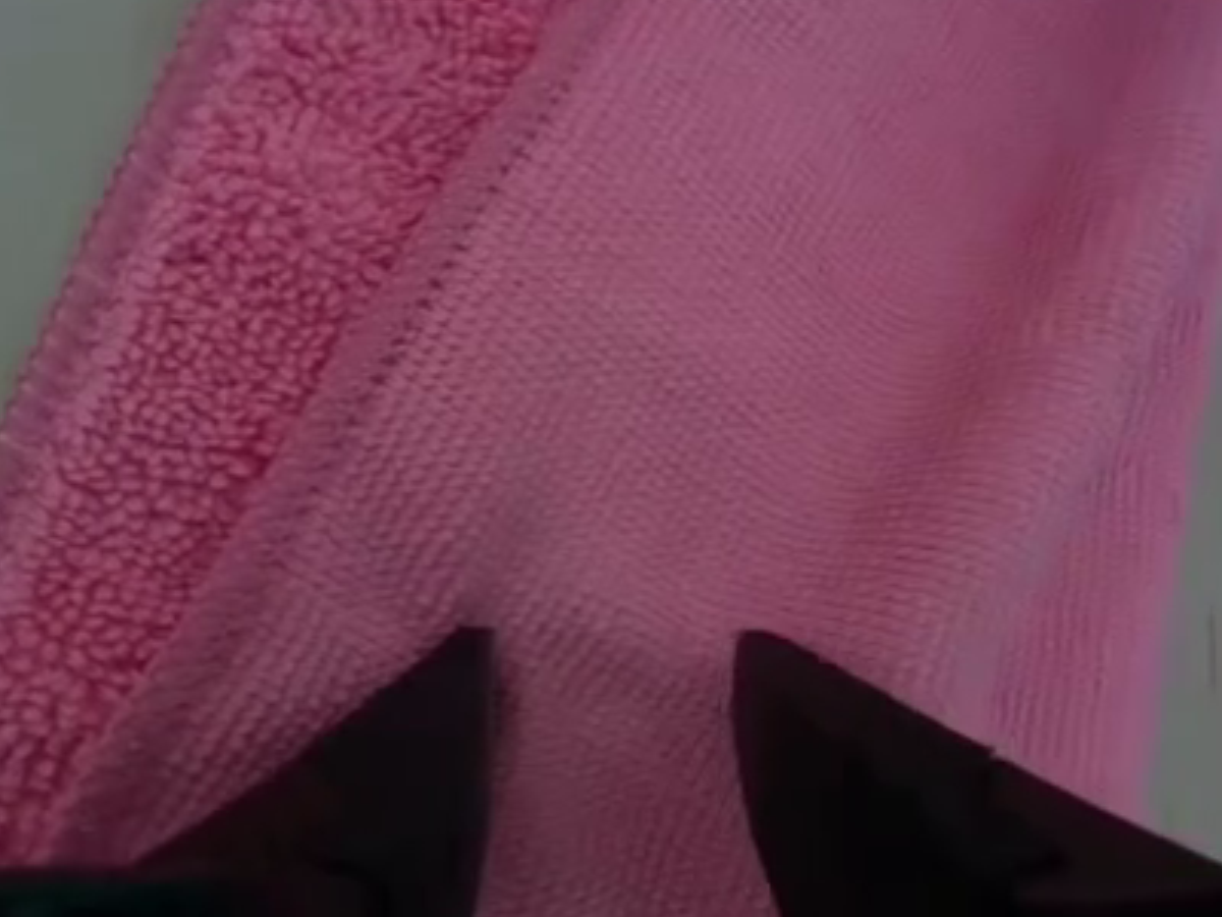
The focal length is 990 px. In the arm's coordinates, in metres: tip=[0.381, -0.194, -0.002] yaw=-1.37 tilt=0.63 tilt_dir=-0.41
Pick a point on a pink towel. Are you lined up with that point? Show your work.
Pink towel: pixel (765, 371)
Spot straight below the gripper: (624, 686)
Gap right in the picture ≈ 0.017 m
Gap up in the picture ≈ 0.036 m
Picture right, in the arm's axes = (cos(yaw), sin(yaw)) = (cos(-1.37), sin(-1.37)) = (0.199, -0.980)
Picture up, in the arm's axes = (-sin(yaw), cos(yaw)) = (0.980, 0.199)
Move = gap right × picture right + gap up × picture up = 0.017 × (0.199, -0.980) + 0.036 × (0.980, 0.199) = (0.039, -0.009) m
Goal = tip + move = (0.381, -0.194) + (0.039, -0.009) = (0.420, -0.203) m
Distance to move = √(0.039² + (-0.009)²) = 0.040 m
Lined up (within 0.02 m)? 0.040 ≥ 0.02, so no
